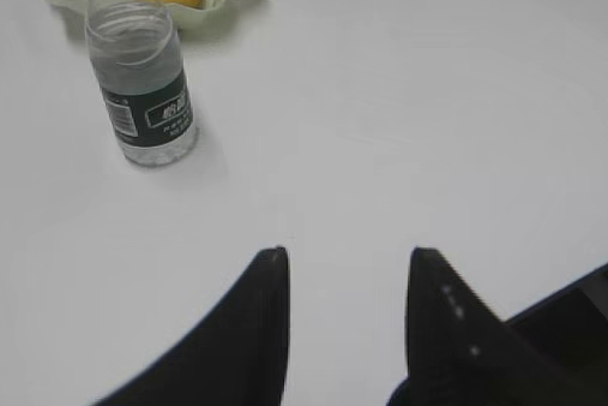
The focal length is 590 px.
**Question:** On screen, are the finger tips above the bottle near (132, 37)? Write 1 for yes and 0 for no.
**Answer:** 0

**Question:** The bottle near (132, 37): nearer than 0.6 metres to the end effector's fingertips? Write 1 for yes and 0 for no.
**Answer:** 1

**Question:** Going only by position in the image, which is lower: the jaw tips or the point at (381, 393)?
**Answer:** the point at (381, 393)

